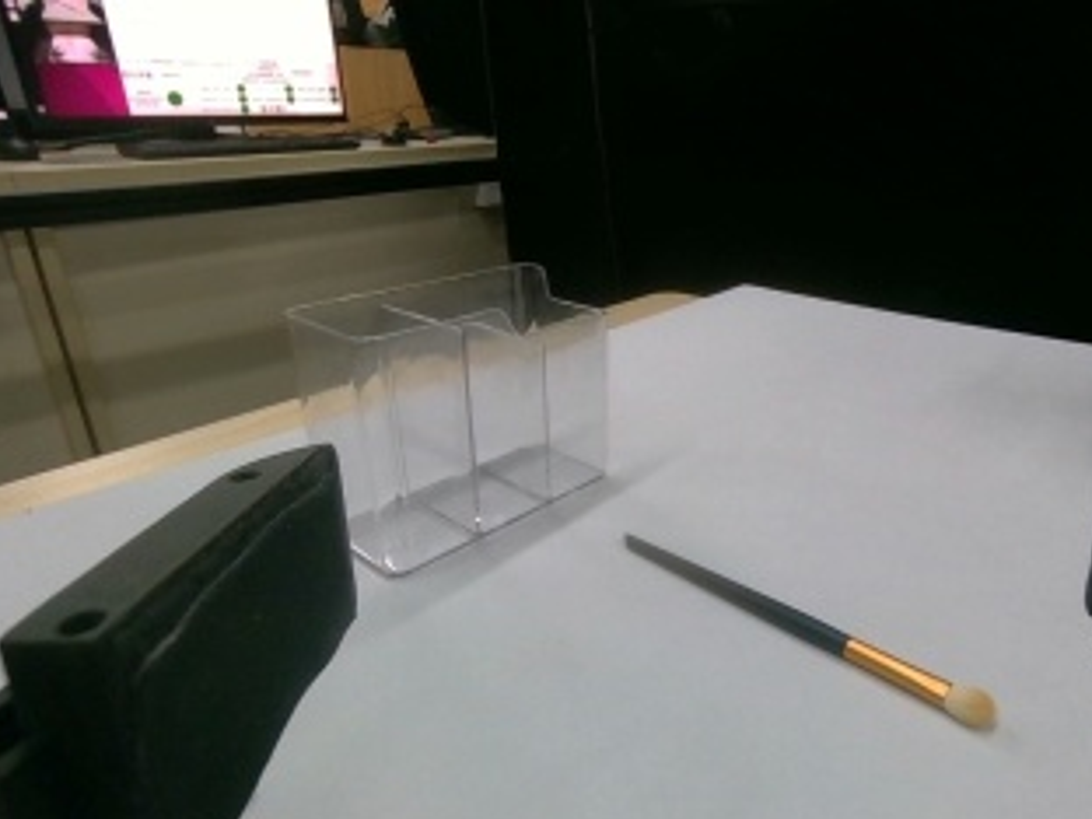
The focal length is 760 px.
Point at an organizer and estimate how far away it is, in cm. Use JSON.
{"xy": [449, 365], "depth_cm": 29.2}
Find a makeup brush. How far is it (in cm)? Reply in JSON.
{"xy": [967, 701], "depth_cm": 23.6}
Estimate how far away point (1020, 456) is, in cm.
41.4
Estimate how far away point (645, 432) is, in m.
0.440
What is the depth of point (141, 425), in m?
1.403
